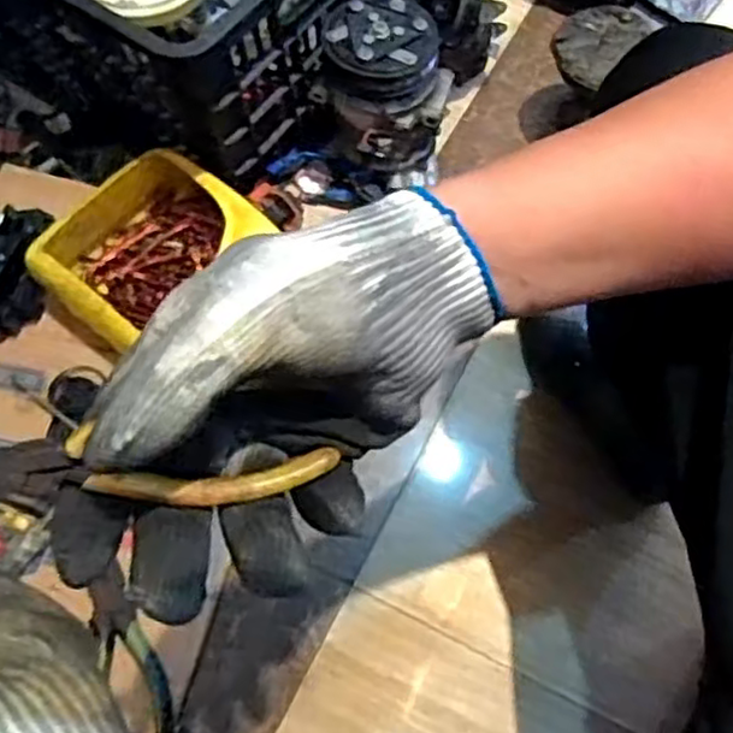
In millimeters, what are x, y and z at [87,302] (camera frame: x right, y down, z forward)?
(-243, -66, 773)

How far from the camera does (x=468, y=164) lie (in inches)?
36.29

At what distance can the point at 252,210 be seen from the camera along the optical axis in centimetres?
79.4

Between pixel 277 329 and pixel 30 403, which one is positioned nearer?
pixel 277 329

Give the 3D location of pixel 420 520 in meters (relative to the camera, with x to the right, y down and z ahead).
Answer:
(0.059, 0.143, 0.791)

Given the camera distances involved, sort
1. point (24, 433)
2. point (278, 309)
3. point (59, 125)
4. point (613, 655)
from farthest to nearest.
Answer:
point (59, 125) → point (24, 433) → point (613, 655) → point (278, 309)

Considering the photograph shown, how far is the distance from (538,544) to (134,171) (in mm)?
541

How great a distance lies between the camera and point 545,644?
74.5 centimetres

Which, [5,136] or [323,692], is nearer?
[323,692]

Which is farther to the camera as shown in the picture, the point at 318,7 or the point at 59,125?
the point at 59,125

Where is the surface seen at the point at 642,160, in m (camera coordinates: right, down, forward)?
(0.109, -0.081, 0.287)

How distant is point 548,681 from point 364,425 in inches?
20.98

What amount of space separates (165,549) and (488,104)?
2.661 feet

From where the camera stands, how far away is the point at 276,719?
756 mm

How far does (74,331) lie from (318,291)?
666 mm

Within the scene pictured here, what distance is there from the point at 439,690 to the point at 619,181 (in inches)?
22.65

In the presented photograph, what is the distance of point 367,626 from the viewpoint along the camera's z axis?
0.761m

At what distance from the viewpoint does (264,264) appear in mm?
252

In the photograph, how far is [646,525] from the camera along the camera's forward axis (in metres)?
0.773

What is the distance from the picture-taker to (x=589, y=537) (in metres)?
0.776

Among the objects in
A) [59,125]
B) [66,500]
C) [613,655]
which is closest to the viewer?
[66,500]

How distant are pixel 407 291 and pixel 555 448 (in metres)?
0.575

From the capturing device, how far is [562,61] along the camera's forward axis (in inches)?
31.76
